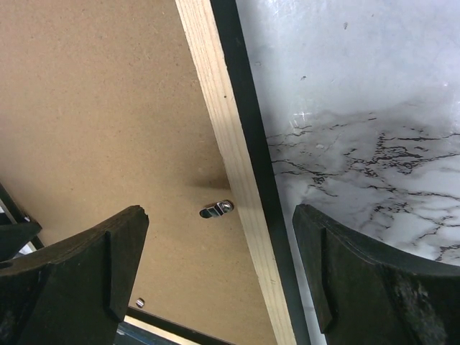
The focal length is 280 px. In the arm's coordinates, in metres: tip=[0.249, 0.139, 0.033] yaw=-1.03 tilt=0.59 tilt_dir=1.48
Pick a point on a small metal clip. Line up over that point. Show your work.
Small metal clip: at (216, 210)
Going straight down, the gripper lands at: (232, 197)
Offset right in the image ≈ -0.011 m
Offset up in the image ≈ -0.012 m
Image right, in the arm's axes = (cos(yaw), sin(yaw)) = (cos(-1.03), sin(-1.03)) = (0.515, -0.857)
Image up, in the arm's axes = (-sin(yaw), cos(yaw)) = (0.857, 0.515)
Move = offset right × image right + offset up × image up = -0.011 × (0.515, -0.857) + (-0.012) × (0.857, 0.515) = (-0.016, 0.003) m
Target = tip + move = (0.249, 0.139) + (-0.016, 0.003) = (0.233, 0.142) m
Distance to move = √((-0.016)² + 0.003²) = 0.016 m
Lined up before the move (within 0.02 m)? 0.016 < 0.02, so yes
